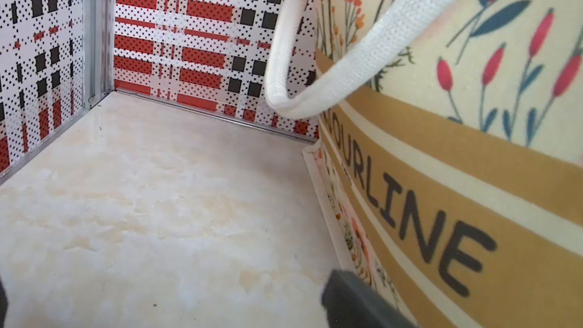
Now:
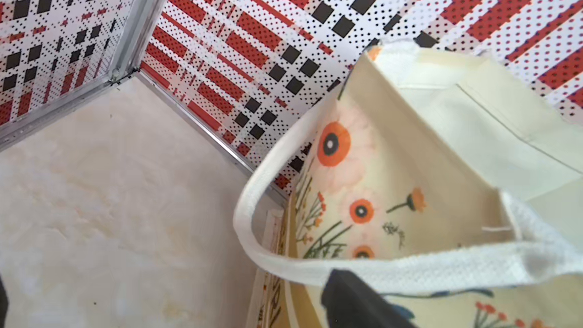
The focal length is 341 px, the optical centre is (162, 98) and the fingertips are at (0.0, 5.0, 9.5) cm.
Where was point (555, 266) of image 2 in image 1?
out of view
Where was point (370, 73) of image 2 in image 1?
out of view
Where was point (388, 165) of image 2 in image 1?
out of view
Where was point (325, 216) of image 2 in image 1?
[364, 7]
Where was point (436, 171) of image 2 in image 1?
out of view
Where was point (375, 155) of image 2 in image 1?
out of view
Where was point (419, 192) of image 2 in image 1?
out of view
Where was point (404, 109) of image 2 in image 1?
out of view
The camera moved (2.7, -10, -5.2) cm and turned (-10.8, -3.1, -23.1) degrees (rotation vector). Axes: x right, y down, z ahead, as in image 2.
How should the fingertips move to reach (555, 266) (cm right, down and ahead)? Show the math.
In image 1: out of view, so can't triangulate
Estimated depth ≈ 11.6 cm
Right of the camera ≈ 13.4 cm
Down from the camera ≈ 5.4 cm
Offset = (right, down, depth) - fingertips = (13.4, 5.4, 11.6) - (0.0, 5.0, 9.5) = (13.4, 0.4, 2.1) cm
Between the fingers? no
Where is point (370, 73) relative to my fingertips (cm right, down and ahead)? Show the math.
In image 1: out of view, so can't triangulate
Estimated depth ≈ 20.9 cm
Right of the camera = (x - centre x) × depth / focal length = (370 - 162) × 20.9 / 341 = 12.7 cm
Down from the camera = (y - centre y) × depth / focal length = (73 - 98) × 20.9 / 341 = -1.5 cm
Offset = (right, down, depth) - fingertips = (12.7, -1.5, 20.9) - (0.0, 5.0, 9.5) = (12.7, -6.5, 11.4) cm
Between the fingers? no
